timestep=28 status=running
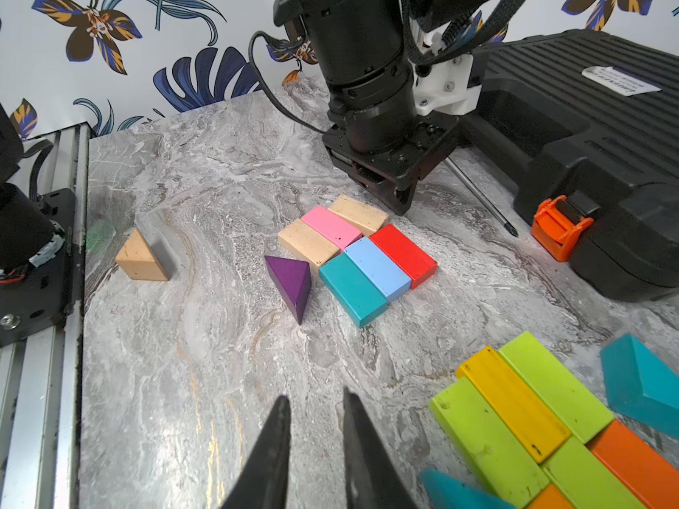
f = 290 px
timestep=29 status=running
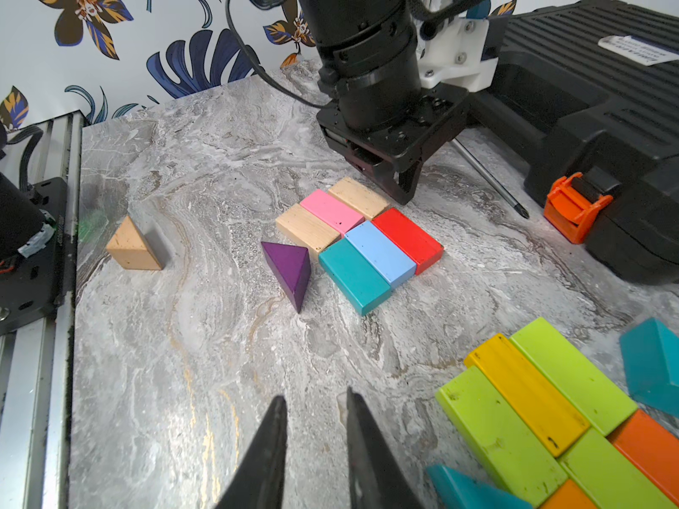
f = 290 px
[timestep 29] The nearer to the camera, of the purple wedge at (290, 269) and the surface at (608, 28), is the purple wedge at (290, 269).
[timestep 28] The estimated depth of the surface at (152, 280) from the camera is 262 mm.
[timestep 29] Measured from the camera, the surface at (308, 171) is 334 mm away.
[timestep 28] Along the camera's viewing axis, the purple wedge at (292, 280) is 231 mm out.
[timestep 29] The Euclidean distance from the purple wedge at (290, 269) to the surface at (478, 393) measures 143 mm.
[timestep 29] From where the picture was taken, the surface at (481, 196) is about 303 mm away.
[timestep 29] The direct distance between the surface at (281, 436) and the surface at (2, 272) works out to 326 mm.
